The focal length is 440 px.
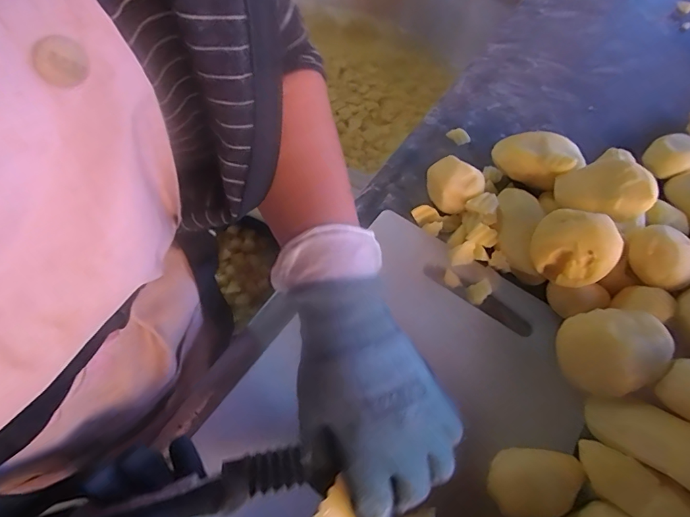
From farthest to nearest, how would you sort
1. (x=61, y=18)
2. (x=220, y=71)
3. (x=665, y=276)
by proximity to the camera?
(x=665, y=276)
(x=220, y=71)
(x=61, y=18)

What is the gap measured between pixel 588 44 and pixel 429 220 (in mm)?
436

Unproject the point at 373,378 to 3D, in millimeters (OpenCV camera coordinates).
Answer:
(15, 64, 234)

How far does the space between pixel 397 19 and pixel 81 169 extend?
1.392 m

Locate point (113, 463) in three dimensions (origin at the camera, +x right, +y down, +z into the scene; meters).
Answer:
(-0.145, 0.129, 0.273)

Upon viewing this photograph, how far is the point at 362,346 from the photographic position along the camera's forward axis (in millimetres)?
242

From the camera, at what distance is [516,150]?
46.4cm

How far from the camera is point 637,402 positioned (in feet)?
1.102

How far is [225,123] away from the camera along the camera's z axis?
192 millimetres

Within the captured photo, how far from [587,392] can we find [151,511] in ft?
1.093

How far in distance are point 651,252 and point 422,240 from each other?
19.8 centimetres

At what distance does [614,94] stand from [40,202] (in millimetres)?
663

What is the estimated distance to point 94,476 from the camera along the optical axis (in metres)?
0.264

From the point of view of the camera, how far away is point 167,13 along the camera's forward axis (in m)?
0.180

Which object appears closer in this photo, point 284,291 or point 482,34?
point 284,291

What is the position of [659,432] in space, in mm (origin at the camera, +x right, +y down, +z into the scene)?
(226, 125, 313)

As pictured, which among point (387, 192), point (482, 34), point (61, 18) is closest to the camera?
point (61, 18)

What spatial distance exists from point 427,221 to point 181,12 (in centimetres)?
33.2

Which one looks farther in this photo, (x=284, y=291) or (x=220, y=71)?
(x=284, y=291)

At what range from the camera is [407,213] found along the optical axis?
47.3 cm

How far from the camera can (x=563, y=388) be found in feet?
1.222

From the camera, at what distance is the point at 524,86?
1.915 feet

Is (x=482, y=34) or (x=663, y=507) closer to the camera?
(x=663, y=507)
